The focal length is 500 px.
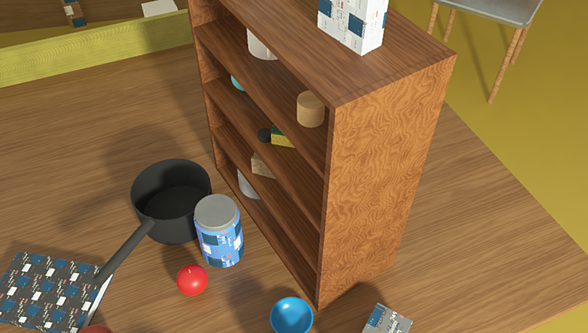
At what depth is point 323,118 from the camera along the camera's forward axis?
741 millimetres

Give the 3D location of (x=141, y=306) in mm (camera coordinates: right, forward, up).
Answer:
(-301, 981, -278)

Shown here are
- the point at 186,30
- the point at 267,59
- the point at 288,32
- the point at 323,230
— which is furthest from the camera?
the point at 186,30

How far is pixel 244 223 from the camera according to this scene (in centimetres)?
111.3

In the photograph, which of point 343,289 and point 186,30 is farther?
point 186,30

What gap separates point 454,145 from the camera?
1272 mm

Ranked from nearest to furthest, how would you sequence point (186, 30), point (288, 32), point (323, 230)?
point (288, 32)
point (323, 230)
point (186, 30)

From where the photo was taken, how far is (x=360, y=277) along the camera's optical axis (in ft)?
3.220

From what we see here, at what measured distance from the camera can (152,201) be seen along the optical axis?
114.7 centimetres

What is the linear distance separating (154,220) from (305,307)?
1.141ft

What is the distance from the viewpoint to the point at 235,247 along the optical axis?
0.999 metres

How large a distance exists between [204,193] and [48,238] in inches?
13.83

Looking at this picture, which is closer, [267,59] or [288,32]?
[288,32]

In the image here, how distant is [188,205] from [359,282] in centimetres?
42.5

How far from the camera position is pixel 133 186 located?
3.487 ft

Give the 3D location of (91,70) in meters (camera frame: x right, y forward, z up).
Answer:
(-0.601, 1.469, 0.285)

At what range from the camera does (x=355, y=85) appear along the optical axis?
59.6cm

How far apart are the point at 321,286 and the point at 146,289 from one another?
366mm

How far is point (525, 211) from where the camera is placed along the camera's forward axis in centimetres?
113.5

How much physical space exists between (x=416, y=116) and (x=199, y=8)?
0.449m

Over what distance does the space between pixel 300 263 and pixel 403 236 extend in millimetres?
240

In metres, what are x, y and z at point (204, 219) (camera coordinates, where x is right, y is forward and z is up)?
(-0.169, 0.939, -0.101)
